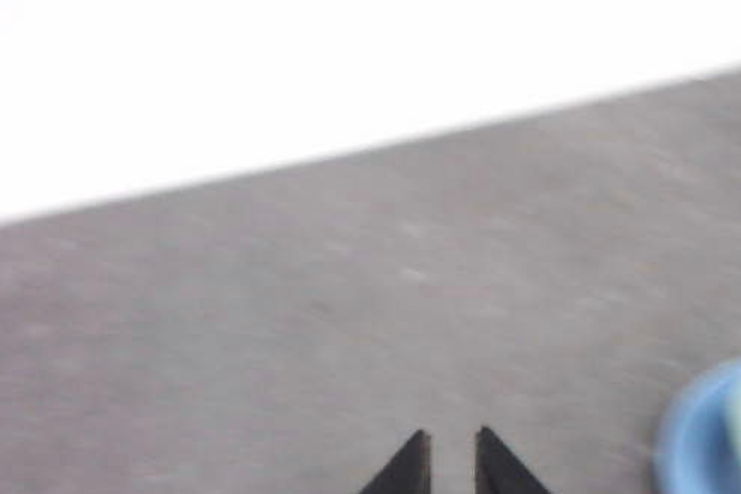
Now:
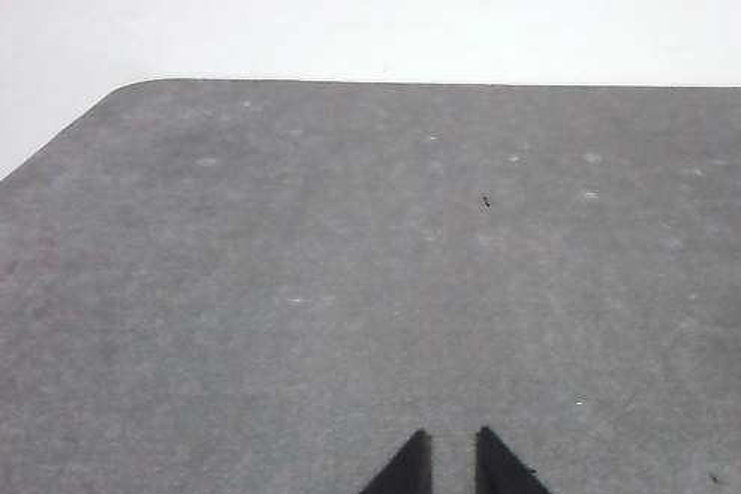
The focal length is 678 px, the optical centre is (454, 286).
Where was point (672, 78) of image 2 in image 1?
[472, 119]
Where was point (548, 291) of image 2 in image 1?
[388, 394]
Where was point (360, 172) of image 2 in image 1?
[191, 301]
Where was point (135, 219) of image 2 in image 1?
out of view
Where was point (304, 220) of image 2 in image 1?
[143, 375]
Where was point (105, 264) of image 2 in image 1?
out of view
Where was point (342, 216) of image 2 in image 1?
[180, 359]
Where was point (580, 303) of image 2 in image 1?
[417, 400]
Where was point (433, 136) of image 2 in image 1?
[258, 239]
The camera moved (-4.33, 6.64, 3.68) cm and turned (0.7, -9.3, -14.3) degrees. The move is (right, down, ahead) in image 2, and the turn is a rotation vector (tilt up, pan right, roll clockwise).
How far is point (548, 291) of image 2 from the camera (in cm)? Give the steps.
In image 1: (388, 394)
Lens distortion: small
With the camera's turn undone = (388, 394) rotated by (-0.7, 9.3, 14.3) degrees = (472, 396)
Disparity in y = 396 - 291 = 105 px
Pixels from centre = 396 - 286 = 110 px
Depth = (focal length * move down - pixels from centre * move ahead) / disparity = (678 * 6.64 - 110 * 3.68) / 105 = (4501.92 - 404.8) / 105 = 4097.12 / 105 = 39.0 cm
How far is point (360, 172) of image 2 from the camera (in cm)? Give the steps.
In image 1: (191, 301)
Lens distortion: small
With the camera's turn undone = (191, 301) rotated by (-0.7, 9.3, 14.3) degrees = (313, 259)
Disparity in y = 259 - 172 = 87 px
Pixels from centre = 259 - 286 = -27 px
Depth = (focal length * move down - pixels from centre * move ahead) / disparity = (678 * 6.64 - (-27) * 3.68) / 87 = (4501.92 - (-99.36)) / 87 = 4601.28 / 87 = 52.9 cm
